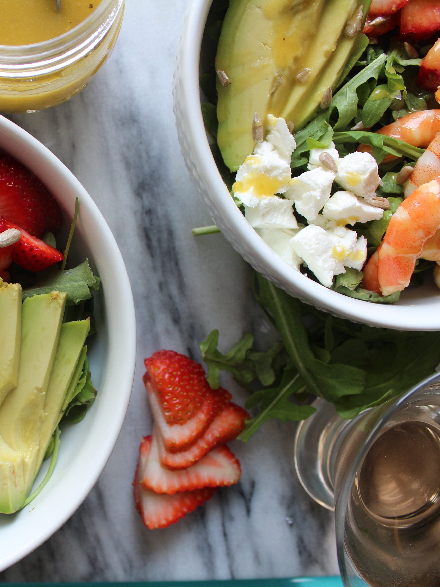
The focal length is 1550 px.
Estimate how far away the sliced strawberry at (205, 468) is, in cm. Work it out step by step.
Edge pixels: (139, 458), (240, 477)
Physical size: about 3.9 cm
Size in the image = sqrt((240 - 139)^2 + (477 - 458)^2) = 103 px
Depth = focal length * physical size / size in the image = 1550 * 3.9 / 103 = 58.7 cm
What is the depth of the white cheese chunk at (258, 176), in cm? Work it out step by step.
Edge pixels: (232, 190), (287, 163)
Physical size: about 2.1 cm
Size in the image = sqrt((287 - 232)^2 + (190 - 163)^2) = 61 px
Depth = focal length * physical size / size in the image = 1550 * 2.1 / 61 = 53.4 cm
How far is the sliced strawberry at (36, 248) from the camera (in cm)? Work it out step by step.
Edge pixels: (4, 221), (63, 258)
Physical size: about 2.4 cm
Size in the image = sqrt((63 - 4)^2 + (258 - 221)^2) = 70 px
Depth = focal length * physical size / size in the image = 1550 * 2.4 / 70 = 53.1 cm
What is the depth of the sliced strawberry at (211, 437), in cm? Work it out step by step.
Edge pixels: (160, 460), (248, 414)
Physical size: about 3.7 cm
Size in the image = sqrt((248 - 160)^2 + (460 - 414)^2) = 99 px
Depth = focal length * physical size / size in the image = 1550 * 3.7 / 99 = 57.9 cm
